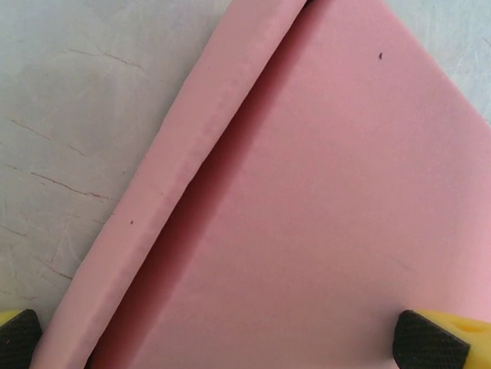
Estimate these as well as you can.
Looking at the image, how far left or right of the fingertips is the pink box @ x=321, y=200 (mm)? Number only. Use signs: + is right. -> 22
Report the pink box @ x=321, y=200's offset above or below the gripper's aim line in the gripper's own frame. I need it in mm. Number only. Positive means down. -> -36
